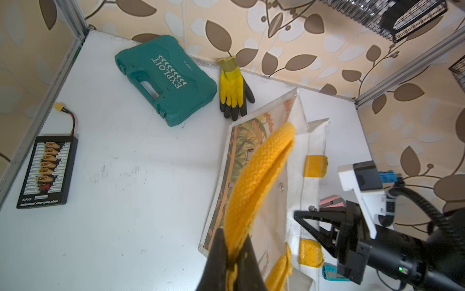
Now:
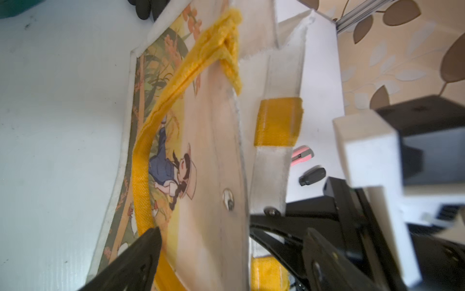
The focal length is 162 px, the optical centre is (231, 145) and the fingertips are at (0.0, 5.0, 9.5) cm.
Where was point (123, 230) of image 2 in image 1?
[219, 220]
